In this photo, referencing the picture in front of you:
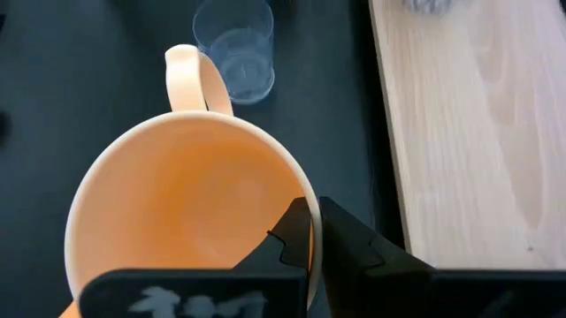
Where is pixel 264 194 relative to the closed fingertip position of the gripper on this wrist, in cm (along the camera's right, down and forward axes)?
(-2.1, -0.1, 4.1)

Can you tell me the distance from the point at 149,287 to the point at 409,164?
22.8 centimetres

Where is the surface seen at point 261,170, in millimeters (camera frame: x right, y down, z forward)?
(-12, 5, 146)

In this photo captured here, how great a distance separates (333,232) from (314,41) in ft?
0.934

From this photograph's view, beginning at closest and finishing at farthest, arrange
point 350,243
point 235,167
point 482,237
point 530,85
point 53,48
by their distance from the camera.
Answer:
point 350,243
point 235,167
point 482,237
point 530,85
point 53,48

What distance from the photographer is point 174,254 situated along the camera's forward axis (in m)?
0.145

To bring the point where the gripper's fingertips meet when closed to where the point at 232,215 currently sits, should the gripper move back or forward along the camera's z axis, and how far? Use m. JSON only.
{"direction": "forward", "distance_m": 0.046}

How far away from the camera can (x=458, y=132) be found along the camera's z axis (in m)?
0.242

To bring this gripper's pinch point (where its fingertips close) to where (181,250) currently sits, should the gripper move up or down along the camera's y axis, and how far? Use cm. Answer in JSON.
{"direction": "down", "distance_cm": 2.7}

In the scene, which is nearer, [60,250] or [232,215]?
[232,215]

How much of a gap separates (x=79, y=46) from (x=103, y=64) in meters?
0.041

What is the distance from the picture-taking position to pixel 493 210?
0.721 feet

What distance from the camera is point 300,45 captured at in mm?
320

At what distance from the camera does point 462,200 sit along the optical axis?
0.731ft

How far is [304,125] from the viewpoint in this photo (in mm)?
290

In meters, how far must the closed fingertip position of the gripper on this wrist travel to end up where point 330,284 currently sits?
0.030

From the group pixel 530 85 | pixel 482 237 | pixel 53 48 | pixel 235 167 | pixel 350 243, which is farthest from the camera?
pixel 53 48

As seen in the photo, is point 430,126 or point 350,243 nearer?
point 350,243

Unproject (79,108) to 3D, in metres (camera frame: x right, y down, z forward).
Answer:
(-0.216, -0.055, 0.304)

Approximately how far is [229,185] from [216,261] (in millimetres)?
40

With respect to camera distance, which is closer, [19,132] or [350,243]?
[350,243]

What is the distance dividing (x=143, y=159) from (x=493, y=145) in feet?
0.843

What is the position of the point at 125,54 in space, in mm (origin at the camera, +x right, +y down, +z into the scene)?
(-179, -118, 323)

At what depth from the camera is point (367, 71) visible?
0.307 meters

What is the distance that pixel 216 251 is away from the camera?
0.155 m

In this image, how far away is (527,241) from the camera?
0.695 feet

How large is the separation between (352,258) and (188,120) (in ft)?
0.239
